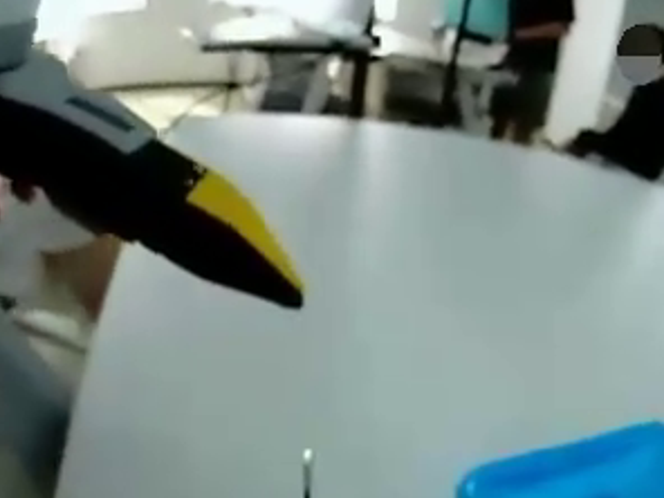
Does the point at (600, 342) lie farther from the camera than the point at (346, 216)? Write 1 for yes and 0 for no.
0

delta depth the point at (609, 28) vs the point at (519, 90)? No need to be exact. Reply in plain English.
I'd say 71 cm.

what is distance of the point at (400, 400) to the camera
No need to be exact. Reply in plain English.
24 cm.

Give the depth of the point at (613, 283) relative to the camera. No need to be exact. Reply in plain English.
It's 40 cm away.

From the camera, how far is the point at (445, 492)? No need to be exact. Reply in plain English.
It's roughly 19 cm from the lens.

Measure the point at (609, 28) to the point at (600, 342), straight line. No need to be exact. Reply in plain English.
Around 385 cm, point to point.

